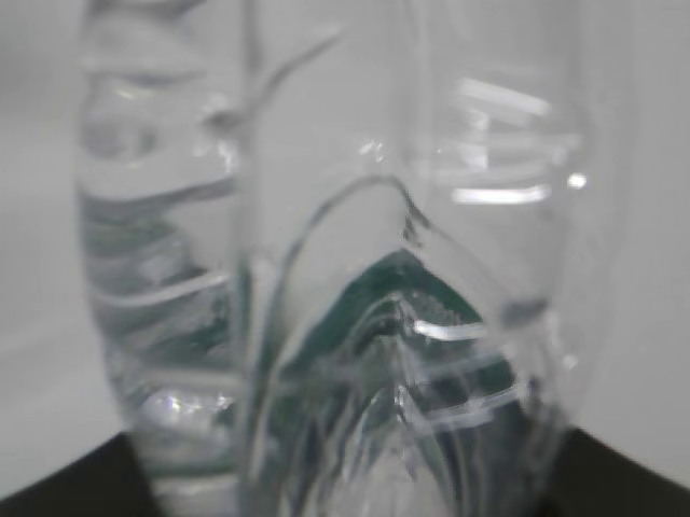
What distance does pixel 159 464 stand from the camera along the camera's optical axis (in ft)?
0.230

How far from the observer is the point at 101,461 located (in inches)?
2.77

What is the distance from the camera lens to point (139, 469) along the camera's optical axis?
0.068 meters

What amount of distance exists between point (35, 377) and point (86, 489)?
18.4 centimetres

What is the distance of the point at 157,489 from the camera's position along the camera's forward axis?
63 mm

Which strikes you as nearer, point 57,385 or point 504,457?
point 504,457

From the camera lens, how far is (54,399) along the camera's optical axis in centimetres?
23.0

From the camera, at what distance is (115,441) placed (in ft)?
0.249

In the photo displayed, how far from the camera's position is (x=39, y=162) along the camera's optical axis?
0.671 ft

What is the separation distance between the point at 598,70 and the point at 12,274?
1.134 ft

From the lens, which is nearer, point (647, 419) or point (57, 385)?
point (57, 385)

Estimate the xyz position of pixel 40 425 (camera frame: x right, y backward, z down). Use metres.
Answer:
(-0.129, -0.224, 0.079)

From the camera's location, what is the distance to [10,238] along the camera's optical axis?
0.198 m

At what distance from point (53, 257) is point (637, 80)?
350 millimetres

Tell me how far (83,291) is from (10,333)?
0.035m

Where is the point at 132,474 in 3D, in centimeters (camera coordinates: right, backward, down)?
(-2.7, -6.7, 2.9)

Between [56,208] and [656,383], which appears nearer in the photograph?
[56,208]
